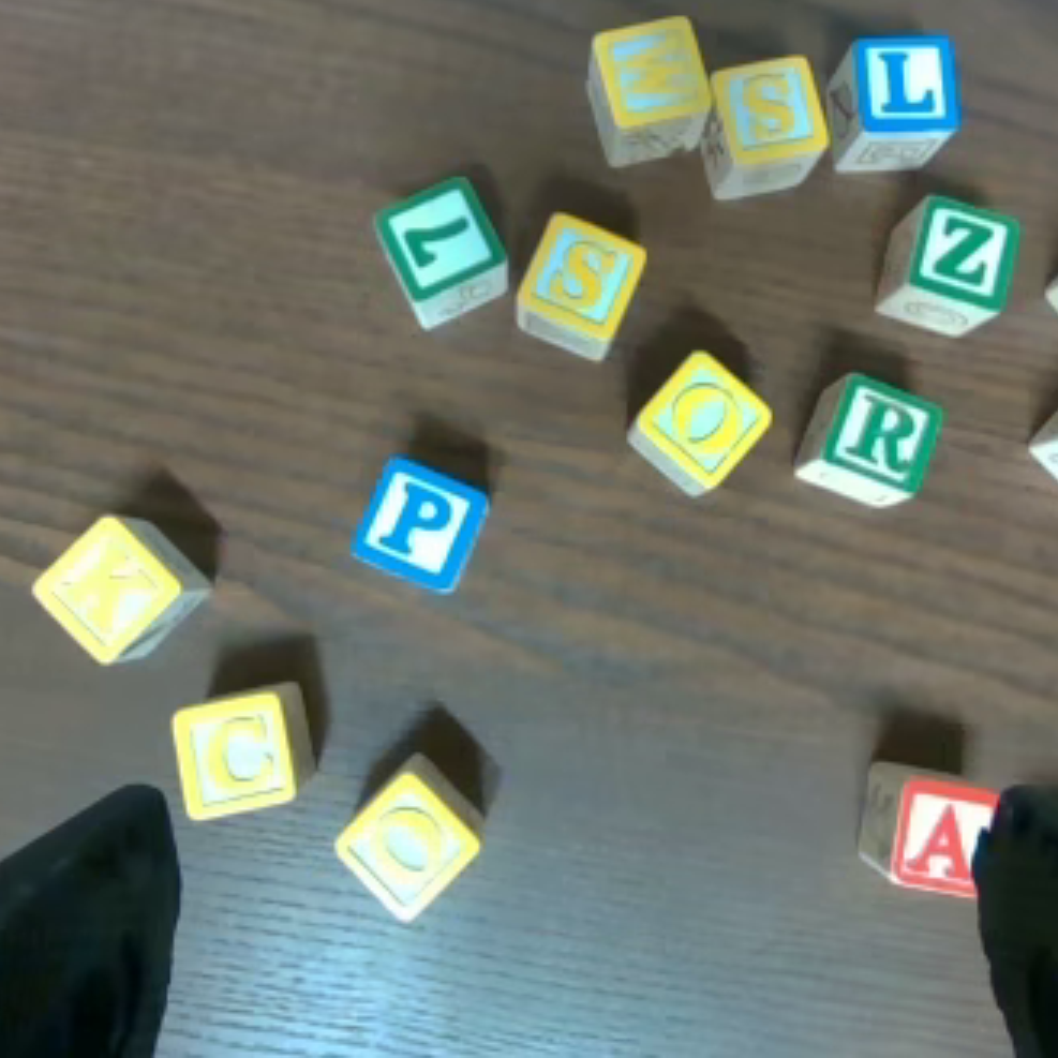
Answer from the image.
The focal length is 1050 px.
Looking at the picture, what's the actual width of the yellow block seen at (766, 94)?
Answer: Somewhere near 3.0 cm.
